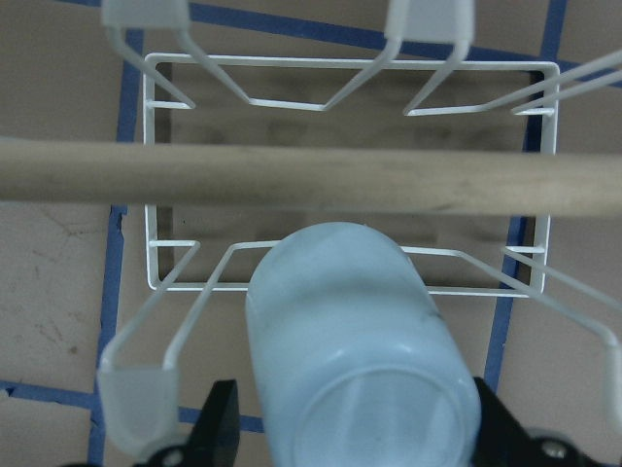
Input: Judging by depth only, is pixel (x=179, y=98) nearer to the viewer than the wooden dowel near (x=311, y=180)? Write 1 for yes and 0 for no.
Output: 0
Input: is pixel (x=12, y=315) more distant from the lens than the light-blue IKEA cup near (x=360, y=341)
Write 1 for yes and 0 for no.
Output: 1
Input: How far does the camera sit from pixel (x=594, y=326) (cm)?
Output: 27.7 cm or so.
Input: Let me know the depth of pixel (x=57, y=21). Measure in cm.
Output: 25.6 cm or so.
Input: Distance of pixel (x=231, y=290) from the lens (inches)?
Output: That's 10.6 in.
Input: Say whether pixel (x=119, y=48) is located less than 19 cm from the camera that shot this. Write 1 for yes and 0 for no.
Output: 0
